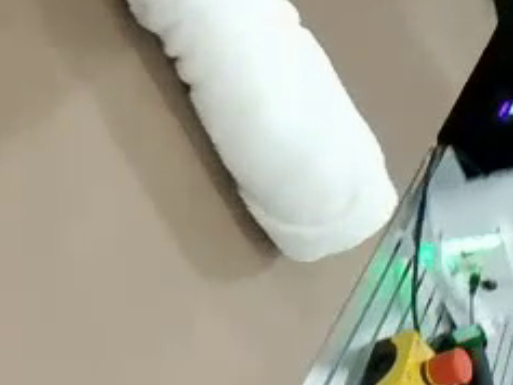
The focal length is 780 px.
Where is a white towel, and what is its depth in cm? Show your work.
Location: (256, 89)
Endpoints: (202, 125), (325, 52)
Apparent size = √((325 - 202)² + (125 - 52)²) = 143 px
Real size ≈ 8.2 cm
Depth = focal length · real size / apparent size = 780 · 8.2 / 143 = 44.7 cm
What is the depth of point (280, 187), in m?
0.437
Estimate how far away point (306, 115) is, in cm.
43.0
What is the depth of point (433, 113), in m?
0.760
